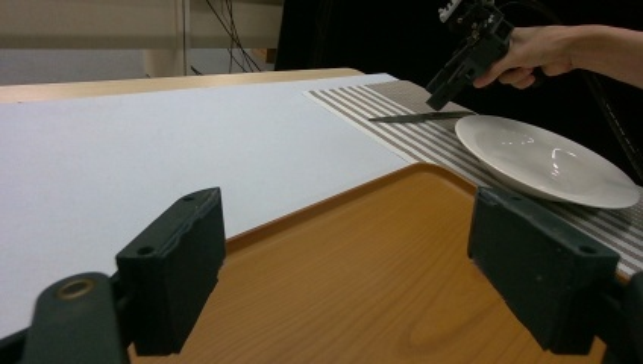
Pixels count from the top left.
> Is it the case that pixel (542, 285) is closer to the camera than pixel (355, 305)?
yes
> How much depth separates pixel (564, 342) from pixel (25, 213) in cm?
approx. 15.8 cm
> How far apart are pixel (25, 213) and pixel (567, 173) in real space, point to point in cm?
approx. 56.1 cm
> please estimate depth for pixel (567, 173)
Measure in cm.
approx. 42.2 cm
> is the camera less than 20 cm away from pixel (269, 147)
no
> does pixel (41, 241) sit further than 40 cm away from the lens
no
